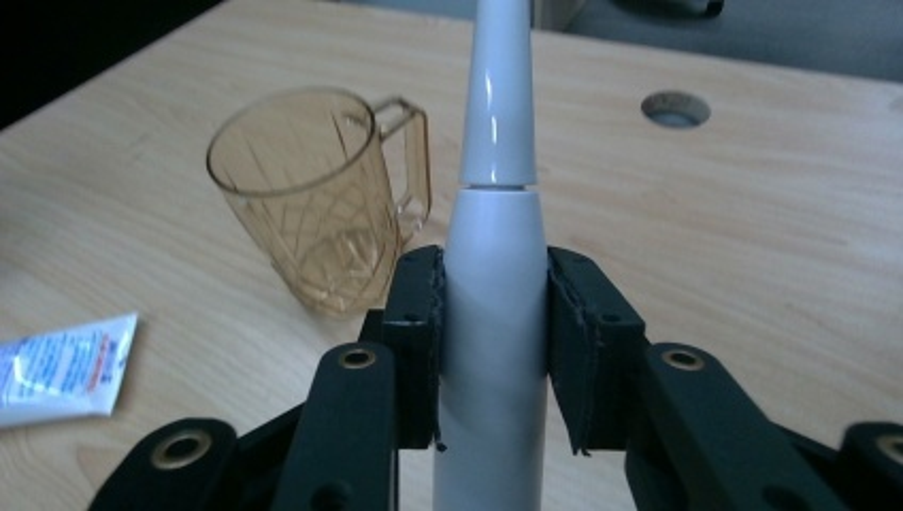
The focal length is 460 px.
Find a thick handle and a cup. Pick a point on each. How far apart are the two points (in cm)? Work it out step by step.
Thick handle: pixel (416, 201), depth ≈ 29.4 cm
Cup: pixel (297, 160), depth ≈ 25.3 cm
Offset in the image plane ≈ 6.5 cm
Depth offset = 29.4 - 25.3 = 4.1 cm
Distance = sqrt(offset in the image plane^2 + depth offset^2) = sqrt(6.5^2 + 4.1^2) = 7.7 cm
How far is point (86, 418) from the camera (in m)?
0.240
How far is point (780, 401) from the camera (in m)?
0.208
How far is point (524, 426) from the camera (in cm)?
9.3
